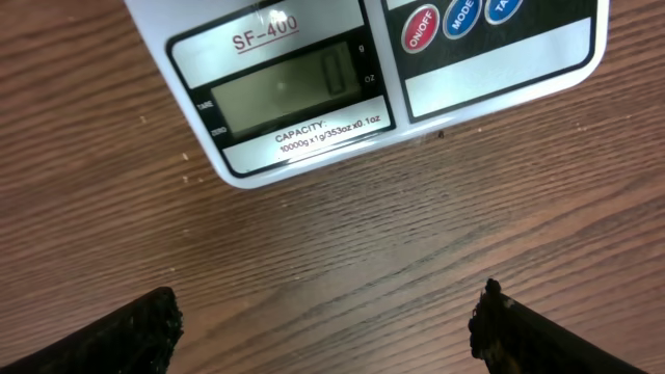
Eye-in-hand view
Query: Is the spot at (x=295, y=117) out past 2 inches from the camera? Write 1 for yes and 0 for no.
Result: 1
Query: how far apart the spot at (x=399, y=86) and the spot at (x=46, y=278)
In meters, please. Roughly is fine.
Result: 0.20 meters.
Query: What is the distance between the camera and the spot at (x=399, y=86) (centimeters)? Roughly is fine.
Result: 12 centimeters.
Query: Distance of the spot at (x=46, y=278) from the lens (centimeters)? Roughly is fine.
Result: 18 centimeters.
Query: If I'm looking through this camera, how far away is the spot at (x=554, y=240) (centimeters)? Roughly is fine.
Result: 17 centimeters.
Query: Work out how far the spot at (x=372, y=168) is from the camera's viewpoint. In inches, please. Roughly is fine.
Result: 6 inches.
